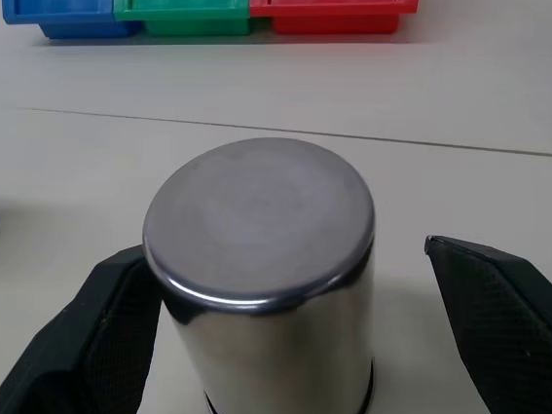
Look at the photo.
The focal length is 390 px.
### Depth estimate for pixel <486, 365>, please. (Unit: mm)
around 76 millimeters

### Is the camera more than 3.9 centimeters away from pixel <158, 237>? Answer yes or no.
yes

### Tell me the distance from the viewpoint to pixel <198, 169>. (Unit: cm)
around 9 centimeters

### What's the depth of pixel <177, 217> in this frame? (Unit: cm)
around 8 centimeters

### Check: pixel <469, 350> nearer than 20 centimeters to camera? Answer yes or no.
yes

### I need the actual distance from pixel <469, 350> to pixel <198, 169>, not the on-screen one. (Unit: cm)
around 7 centimeters

